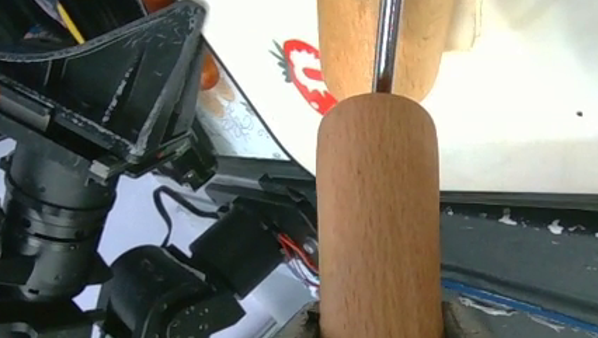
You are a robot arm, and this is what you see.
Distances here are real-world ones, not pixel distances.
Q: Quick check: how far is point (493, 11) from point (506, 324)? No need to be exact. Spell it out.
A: one hundred ninety millimetres
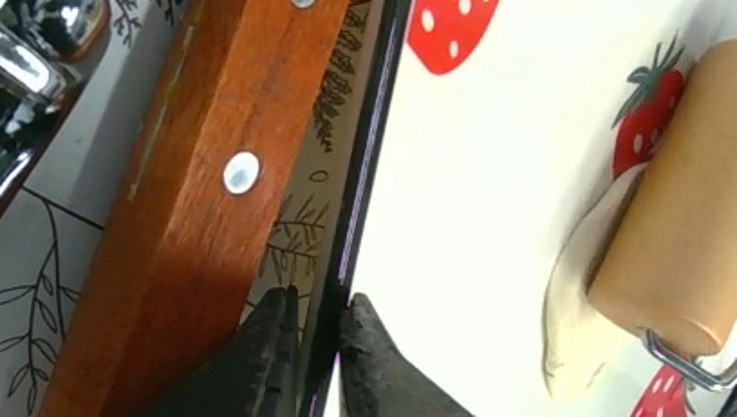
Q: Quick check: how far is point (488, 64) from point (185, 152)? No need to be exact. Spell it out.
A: ninety millimetres
